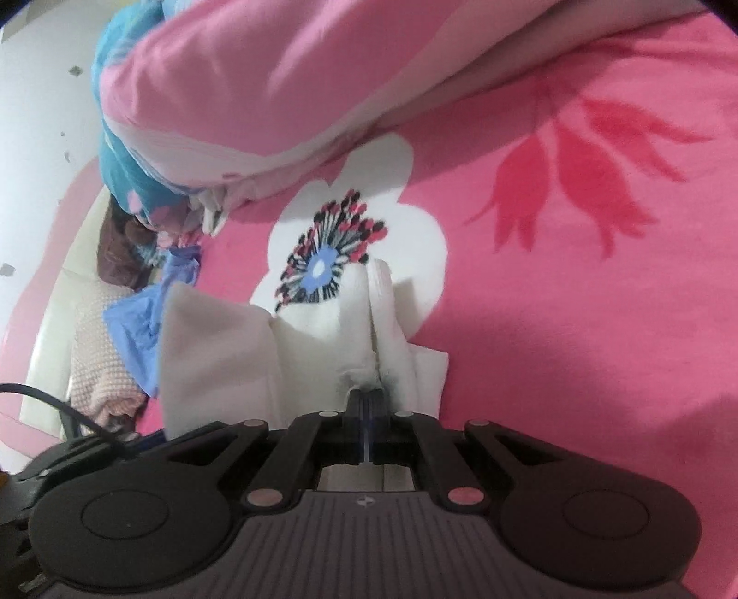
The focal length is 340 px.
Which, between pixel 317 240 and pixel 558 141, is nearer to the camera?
pixel 558 141

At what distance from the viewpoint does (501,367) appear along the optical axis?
14.4cm

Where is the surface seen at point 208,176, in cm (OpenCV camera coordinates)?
(-16.9, -14.8, 29.5)

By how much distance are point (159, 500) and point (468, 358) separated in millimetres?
138

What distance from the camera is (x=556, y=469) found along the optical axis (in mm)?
61

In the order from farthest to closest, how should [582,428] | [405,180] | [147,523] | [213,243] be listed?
[213,243]
[405,180]
[582,428]
[147,523]

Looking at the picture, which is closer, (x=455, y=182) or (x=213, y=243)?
(x=455, y=182)

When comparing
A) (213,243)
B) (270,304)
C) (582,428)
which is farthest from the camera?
(213,243)

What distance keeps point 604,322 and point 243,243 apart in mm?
417

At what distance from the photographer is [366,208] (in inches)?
9.89

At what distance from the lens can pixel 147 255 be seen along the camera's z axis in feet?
3.227

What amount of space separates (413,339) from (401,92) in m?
0.158

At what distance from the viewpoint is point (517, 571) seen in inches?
1.49

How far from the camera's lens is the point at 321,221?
0.957ft

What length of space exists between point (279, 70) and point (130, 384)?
0.673 m

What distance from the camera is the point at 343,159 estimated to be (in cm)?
29.3

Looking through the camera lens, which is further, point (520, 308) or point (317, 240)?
point (317, 240)

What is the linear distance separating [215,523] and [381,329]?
0.110 metres

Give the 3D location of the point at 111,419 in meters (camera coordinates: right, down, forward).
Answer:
(-0.586, 0.217, 0.575)

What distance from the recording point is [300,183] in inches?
13.54

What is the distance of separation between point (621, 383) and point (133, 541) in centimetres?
15.1

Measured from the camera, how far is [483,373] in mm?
149

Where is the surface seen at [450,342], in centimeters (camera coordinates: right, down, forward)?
(3.8, 1.0, 16.6)
